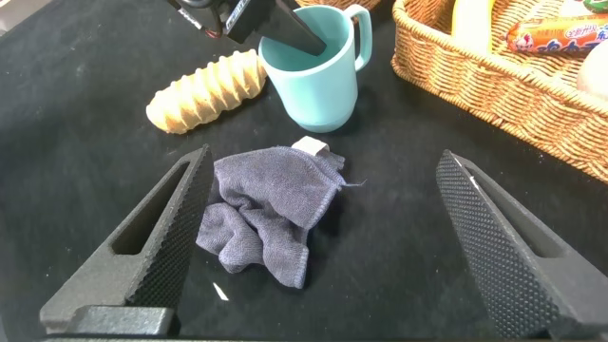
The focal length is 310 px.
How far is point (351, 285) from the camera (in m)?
0.24
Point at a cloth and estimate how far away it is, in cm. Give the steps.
Location: (266, 214)
Endpoints: (231, 271), (306, 139)
Size in pixels = sqrt((306 - 231)^2 + (271 - 139)^2) = 152 px
Actual size: about 13.2 cm
Distance = focal length * actual size / size in pixels = 310 * 13.2 / 152 = 26.9 cm
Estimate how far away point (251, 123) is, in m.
0.34
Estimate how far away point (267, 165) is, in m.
0.25
